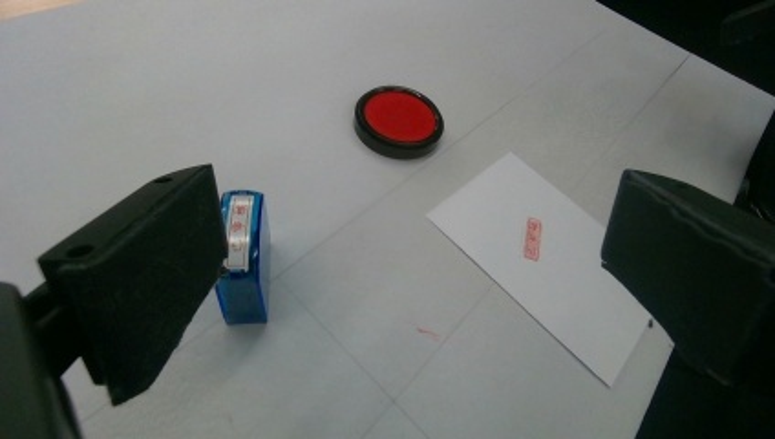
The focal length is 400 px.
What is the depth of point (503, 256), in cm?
26.2
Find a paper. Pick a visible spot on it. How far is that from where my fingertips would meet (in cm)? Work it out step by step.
Where the fingertips would meet: at (404, 202), depth ≈ 10.8 cm
Paper: at (518, 225), depth ≈ 27.9 cm
Forward = object depth - fingertip depth = 27.9 - 10.8 = 17.1 cm
Right of the fingertips ≈ 8.7 cm
Down from the fingertips ≈ 0.9 cm
Total distance = sqrt(forward^2 + right^2 + down^2) = sqrt(17.1^2 + 8.7^2 + 0.9^2) = 19.2 cm
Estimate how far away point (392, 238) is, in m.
0.25
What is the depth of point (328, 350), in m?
0.21
